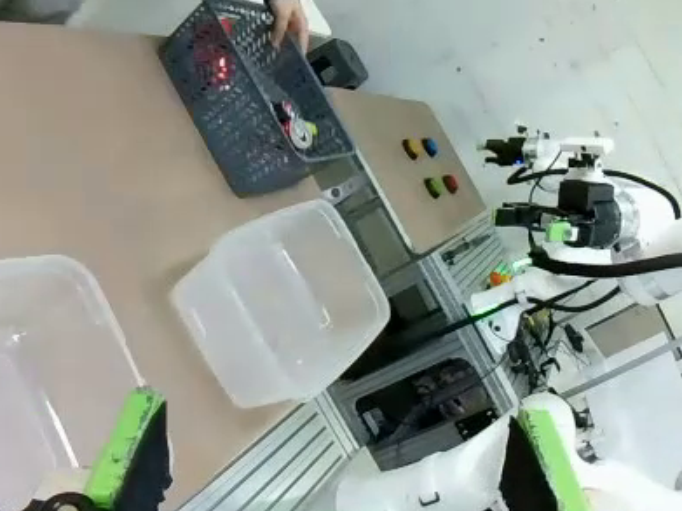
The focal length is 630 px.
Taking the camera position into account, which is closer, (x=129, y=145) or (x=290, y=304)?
(x=129, y=145)

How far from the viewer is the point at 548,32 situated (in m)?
3.54

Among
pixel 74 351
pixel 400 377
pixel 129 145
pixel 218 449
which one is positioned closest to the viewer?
pixel 74 351

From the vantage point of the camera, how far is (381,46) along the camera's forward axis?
3963 mm

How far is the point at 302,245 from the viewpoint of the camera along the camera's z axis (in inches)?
39.19

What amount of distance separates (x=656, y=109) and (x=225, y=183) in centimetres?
327.3

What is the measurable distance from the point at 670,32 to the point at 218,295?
140.50 inches

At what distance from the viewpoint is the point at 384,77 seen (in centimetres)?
400.9

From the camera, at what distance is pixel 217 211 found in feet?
2.88

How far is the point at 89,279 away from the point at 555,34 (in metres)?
3.64

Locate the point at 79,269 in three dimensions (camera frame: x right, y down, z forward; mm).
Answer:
(-214, 11, 489)

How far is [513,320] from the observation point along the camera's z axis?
6.826 feet

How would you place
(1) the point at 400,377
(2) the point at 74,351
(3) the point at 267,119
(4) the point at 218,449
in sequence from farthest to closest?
(1) the point at 400,377, (3) the point at 267,119, (4) the point at 218,449, (2) the point at 74,351

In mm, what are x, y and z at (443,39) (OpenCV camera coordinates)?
(658, -1358, 3797)

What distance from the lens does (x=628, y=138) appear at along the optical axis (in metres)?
3.48

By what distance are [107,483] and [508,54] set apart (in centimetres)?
392.8

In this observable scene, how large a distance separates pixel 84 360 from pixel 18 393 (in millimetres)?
69

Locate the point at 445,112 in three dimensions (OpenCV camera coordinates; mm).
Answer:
(668, -903, 3908)

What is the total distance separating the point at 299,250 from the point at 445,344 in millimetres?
1173

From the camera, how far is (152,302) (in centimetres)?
69.6

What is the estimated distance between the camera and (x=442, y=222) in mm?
2399

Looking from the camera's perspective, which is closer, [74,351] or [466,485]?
[74,351]

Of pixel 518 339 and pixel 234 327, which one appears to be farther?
pixel 518 339
